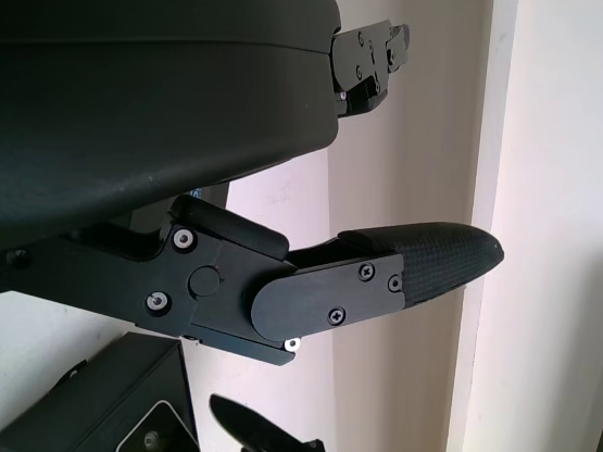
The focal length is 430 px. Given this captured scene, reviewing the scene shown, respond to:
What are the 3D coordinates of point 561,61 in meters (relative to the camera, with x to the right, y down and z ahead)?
(0.135, -0.085, 0.221)

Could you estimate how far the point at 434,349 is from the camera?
0.305 meters

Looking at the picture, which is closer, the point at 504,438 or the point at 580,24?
the point at 580,24

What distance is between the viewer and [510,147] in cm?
24.1

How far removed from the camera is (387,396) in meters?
0.332

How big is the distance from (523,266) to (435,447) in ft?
0.573

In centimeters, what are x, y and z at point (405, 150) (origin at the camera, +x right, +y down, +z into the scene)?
(6.4, -4.6, 26.4)

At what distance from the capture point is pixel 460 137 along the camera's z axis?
0.251 meters

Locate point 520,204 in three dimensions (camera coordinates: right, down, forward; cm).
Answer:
(13.0, -1.2, 25.1)

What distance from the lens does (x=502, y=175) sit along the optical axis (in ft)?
0.810

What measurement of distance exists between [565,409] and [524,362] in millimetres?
51

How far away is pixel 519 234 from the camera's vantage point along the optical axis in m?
0.257

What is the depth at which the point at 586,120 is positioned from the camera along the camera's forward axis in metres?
0.228

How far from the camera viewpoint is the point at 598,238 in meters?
0.250

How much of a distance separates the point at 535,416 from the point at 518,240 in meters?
0.144

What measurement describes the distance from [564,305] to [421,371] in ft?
0.354

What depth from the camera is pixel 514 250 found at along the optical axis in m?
0.262

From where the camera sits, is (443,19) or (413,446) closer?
(443,19)

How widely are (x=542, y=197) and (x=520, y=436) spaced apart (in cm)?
18.9

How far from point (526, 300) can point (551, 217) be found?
5.8cm
